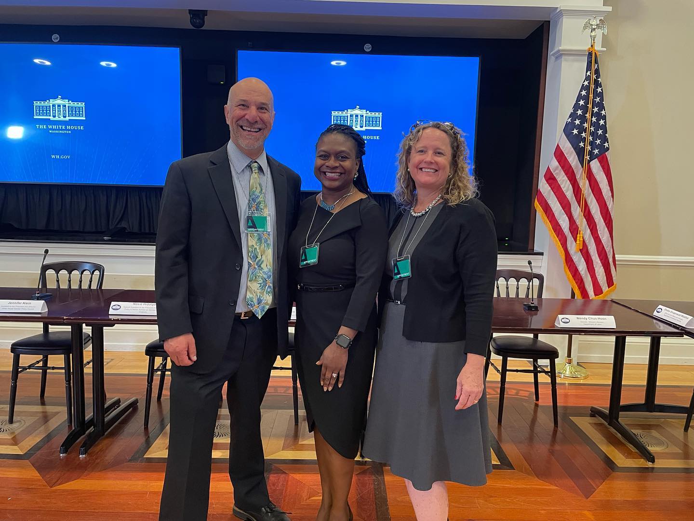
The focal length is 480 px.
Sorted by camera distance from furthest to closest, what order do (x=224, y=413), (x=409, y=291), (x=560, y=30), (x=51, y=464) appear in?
1. (x=560, y=30)
2. (x=224, y=413)
3. (x=51, y=464)
4. (x=409, y=291)

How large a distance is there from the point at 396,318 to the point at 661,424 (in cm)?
258

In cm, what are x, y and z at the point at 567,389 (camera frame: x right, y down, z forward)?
(171, 100, 372)

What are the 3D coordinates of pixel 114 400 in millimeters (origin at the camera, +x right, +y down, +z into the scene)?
(-1485, 893, 3068)

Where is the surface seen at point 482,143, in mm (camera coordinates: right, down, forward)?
(1350, -1162, 4789)

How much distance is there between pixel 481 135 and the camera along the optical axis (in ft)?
15.7

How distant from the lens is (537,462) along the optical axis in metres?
2.60

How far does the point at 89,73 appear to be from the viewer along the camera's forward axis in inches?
170

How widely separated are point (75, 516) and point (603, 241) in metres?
3.89

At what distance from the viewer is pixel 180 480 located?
170cm

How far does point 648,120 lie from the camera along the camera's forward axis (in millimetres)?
4191

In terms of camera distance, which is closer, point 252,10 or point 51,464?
point 51,464

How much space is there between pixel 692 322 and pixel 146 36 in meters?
4.87

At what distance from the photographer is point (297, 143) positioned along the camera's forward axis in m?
4.56

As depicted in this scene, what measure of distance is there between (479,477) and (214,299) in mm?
1050

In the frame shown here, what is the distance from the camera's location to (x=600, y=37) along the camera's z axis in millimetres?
3854

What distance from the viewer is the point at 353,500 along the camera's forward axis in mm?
2213

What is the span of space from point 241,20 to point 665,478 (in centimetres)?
463

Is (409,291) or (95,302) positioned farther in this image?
(95,302)

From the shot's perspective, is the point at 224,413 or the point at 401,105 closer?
the point at 224,413

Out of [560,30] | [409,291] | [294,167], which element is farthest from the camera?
[294,167]

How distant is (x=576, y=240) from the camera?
3.83 meters

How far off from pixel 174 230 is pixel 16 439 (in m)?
2.00
